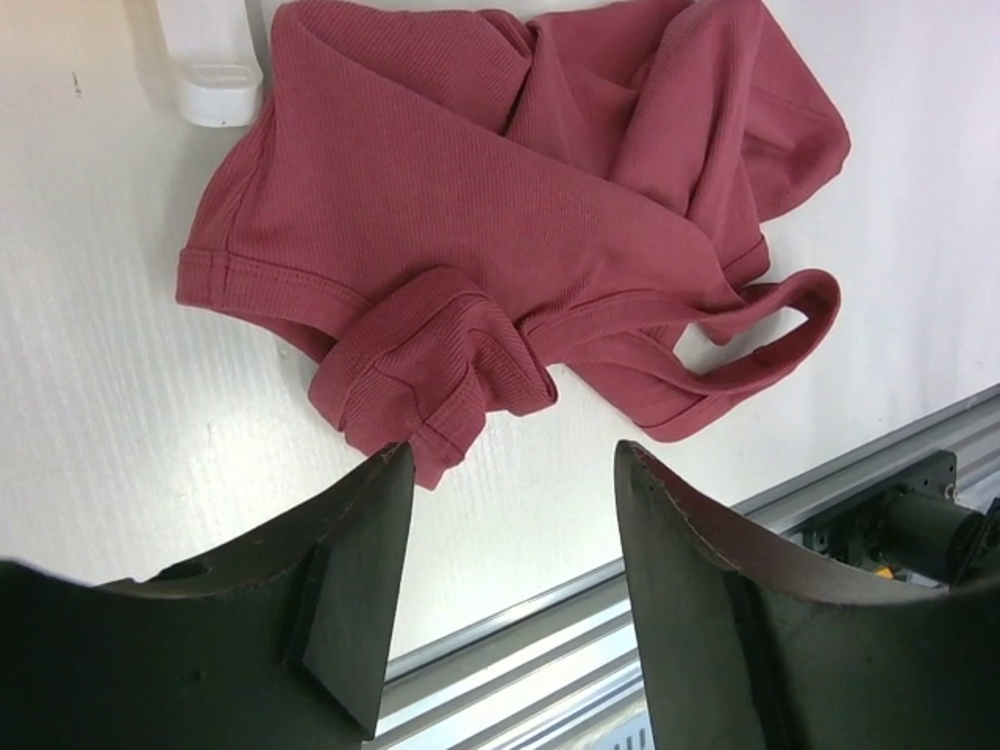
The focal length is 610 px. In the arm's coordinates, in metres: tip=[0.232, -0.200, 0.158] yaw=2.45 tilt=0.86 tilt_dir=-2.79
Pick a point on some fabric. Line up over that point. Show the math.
Fabric: at (463, 202)
Where the gripper would land: (383, 389)
Offset right in the picture ≈ 0.033 m
Offset up in the picture ≈ 0.071 m
Picture right, in the arm's axes = (cos(yaw), sin(yaw)) = (cos(2.45), sin(2.45)) = (-0.770, 0.638)
Picture up, in the arm's axes = (-sin(yaw), cos(yaw)) = (-0.638, -0.770)
Move = offset right · picture right + offset up · picture up = 0.033 · (-0.770, 0.638) + 0.071 · (-0.638, -0.770) = (-0.071, -0.034) m
Target = tip + move = (0.232, -0.200) + (-0.071, -0.034) = (0.161, -0.234) m
Distance to move = √((-0.071)² + (-0.034)²) = 0.079 m
Lined up to begin with (within 0.02 m)? 0.079 ≥ 0.02, so no
